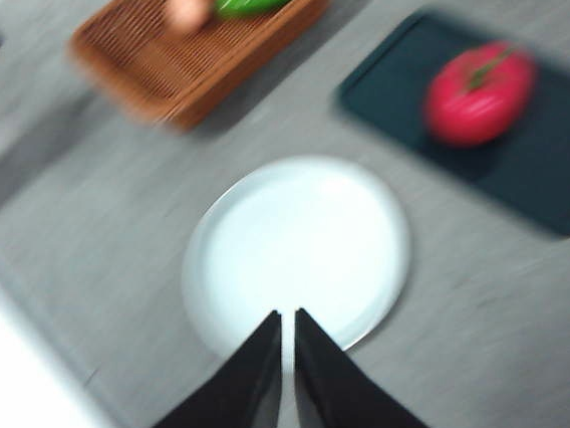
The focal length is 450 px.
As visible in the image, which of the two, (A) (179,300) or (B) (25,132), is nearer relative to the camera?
(A) (179,300)

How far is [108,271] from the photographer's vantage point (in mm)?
433

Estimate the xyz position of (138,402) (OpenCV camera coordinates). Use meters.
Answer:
(-0.119, 0.153, 0.370)

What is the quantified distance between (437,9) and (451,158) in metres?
0.211

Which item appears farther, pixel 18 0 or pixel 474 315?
pixel 18 0

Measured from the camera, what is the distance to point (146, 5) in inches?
21.47

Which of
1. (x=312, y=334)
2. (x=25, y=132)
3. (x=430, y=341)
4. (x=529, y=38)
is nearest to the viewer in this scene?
(x=312, y=334)

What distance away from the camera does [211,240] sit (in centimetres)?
42.2

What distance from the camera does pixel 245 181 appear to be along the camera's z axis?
43.6 cm

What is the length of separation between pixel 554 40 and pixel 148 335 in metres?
0.502

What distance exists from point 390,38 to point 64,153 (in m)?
0.390

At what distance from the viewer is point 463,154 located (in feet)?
1.391

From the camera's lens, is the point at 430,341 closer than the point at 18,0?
Yes

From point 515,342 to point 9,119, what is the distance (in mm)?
595

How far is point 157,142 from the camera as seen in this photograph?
19.71 inches

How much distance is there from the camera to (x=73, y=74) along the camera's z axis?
22.71 inches

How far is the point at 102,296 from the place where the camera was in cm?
42.1

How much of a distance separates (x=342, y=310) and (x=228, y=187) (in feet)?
0.564

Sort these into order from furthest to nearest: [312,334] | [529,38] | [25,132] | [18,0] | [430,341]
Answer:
[18,0] → [25,132] → [529,38] → [430,341] → [312,334]

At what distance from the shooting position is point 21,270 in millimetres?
450

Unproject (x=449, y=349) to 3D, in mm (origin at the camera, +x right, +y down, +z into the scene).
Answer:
(126, 104, 349)

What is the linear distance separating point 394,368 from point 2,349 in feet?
1.139

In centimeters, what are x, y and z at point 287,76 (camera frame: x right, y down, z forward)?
(0.3, -15.6, 51.4)
